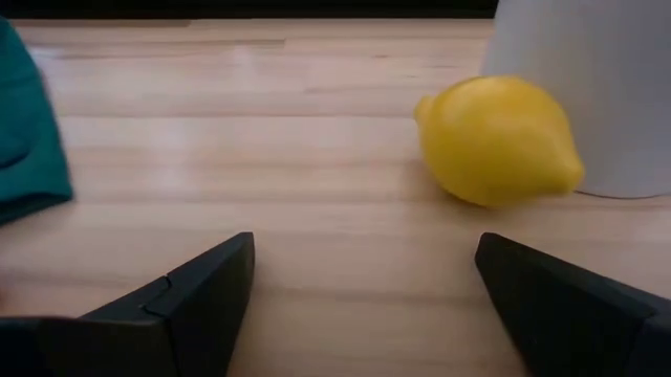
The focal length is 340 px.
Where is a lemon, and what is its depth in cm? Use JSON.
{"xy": [501, 157], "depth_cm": 9.5}
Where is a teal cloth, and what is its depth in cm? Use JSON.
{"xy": [36, 187], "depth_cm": 11.9}
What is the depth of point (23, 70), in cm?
17.5
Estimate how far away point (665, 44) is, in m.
0.088
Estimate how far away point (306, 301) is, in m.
0.091
